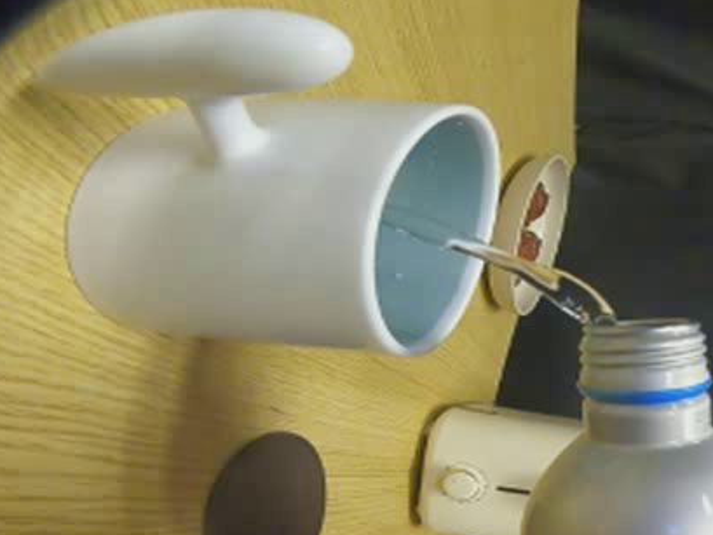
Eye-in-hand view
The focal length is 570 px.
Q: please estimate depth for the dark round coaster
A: Somewhere near 23.3 centimeters.
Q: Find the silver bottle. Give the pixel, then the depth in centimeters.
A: [654, 528], 8.1 centimeters
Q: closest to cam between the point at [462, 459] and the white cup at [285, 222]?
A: Should be the white cup at [285, 222].
